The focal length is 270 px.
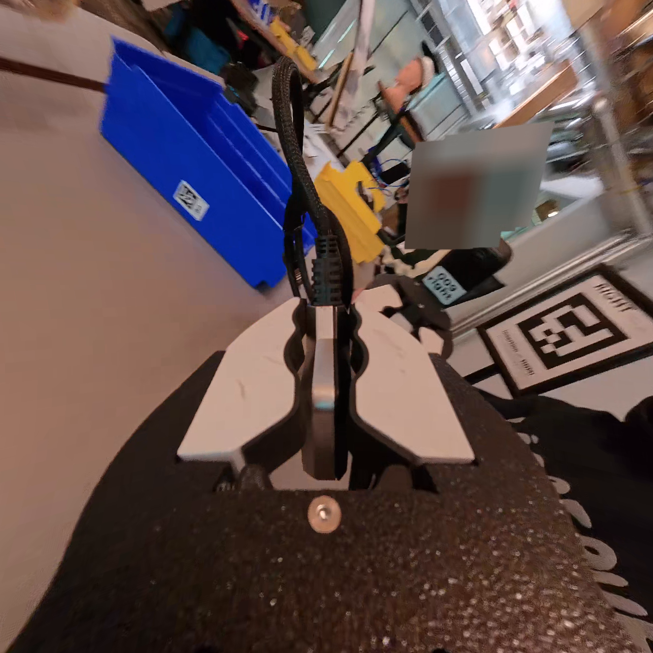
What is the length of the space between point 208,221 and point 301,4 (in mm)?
5138

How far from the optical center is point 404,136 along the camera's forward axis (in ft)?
8.553

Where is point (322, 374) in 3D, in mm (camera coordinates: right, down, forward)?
(-2, 18, 103)

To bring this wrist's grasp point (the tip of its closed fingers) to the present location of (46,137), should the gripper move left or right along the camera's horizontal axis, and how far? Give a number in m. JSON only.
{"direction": "left", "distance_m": 0.288}

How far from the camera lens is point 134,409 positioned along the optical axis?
215 mm

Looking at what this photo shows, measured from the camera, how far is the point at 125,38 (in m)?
0.507

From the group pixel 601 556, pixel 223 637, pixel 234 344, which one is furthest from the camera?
pixel 601 556

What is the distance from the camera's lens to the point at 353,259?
86.8cm

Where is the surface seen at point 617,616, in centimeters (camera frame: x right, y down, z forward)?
(23.5, 23.4, 22.1)

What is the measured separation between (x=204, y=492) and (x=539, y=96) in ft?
14.600

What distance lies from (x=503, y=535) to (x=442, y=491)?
0.037 ft

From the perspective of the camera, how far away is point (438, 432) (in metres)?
0.068

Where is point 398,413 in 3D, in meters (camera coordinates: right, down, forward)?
(0.019, 0.023, 0.072)

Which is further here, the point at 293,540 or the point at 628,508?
the point at 628,508

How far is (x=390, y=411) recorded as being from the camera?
0.238ft

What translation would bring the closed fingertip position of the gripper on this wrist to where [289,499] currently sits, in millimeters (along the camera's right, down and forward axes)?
(-7, 43, -92)

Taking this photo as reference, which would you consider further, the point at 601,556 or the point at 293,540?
the point at 601,556

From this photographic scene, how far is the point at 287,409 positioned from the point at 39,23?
630mm

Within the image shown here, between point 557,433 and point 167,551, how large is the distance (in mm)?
467

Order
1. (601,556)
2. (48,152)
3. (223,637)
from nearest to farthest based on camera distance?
(223,637), (601,556), (48,152)

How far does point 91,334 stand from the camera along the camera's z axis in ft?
0.722

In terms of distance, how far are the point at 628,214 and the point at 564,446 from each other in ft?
13.434

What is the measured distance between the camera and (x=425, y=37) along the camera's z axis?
15.969ft

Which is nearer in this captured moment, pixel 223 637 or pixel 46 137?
pixel 223 637

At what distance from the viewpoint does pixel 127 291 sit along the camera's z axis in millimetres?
261

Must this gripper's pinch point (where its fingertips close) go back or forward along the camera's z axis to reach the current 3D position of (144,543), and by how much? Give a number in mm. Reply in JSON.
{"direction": "back", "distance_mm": 98}

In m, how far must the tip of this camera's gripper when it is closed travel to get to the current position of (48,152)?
0.349
